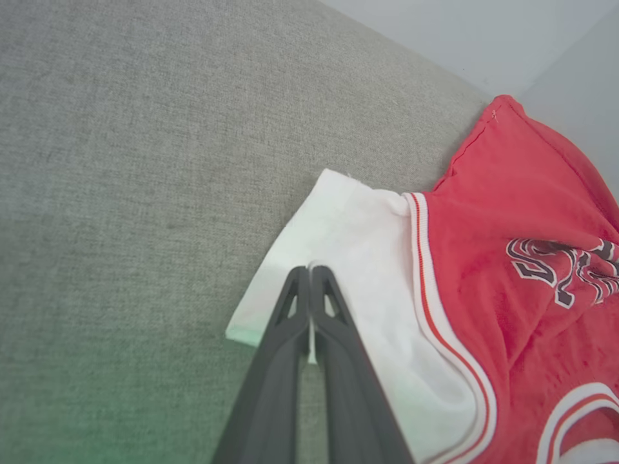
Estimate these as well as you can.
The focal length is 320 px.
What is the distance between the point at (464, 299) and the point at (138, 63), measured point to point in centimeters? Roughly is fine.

20

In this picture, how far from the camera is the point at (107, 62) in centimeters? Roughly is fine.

14

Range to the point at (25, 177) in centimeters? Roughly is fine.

11

